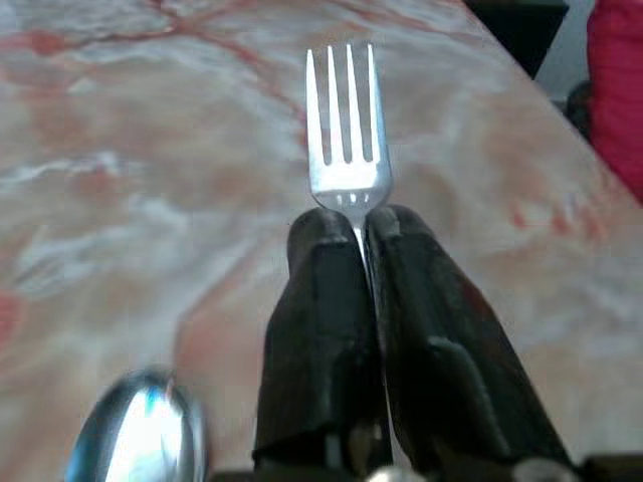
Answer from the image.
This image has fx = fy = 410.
Q: quick check: the four-tined steel fork located at (351, 183) or pixel (59, 44) closer to cam?
A: The nearer one is the four-tined steel fork located at (351, 183).
Q: Measure how much further back pixel (174, 50) is relative to pixel (223, 316).
A: It's 16.4 centimetres deeper.
Q: Check which of pixel (635, 173) and pixel (169, 356) is farther from the camera.
A: Pixel (635, 173).
Q: How much distance separates the camera from pixel (171, 399)?
A: It's roughly 13.1 centimetres from the lens.
Q: Pixel (206, 184) — depth?
A: It's 22.9 centimetres away.
